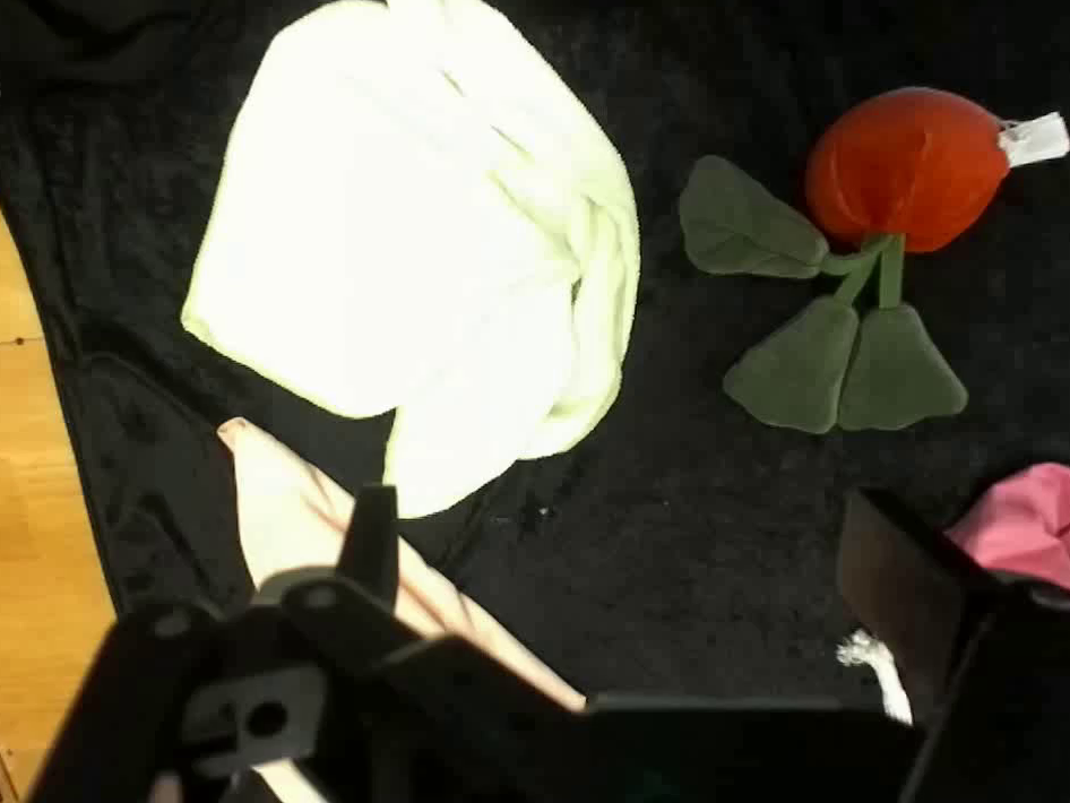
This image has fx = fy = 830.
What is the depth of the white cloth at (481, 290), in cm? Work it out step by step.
Actual size: about 27.0 cm
Edges: (250, 90), (611, 402)
Apparent size = sqrt((611 - 250)^2 + (402 - 90)^2) = 477 px
Distance from the camera = focal length * actual size / apparent size = 830 * 27.0 / 477 = 47.0 cm
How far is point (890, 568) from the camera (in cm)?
14.1
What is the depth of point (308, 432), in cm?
52.0
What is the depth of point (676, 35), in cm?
44.2
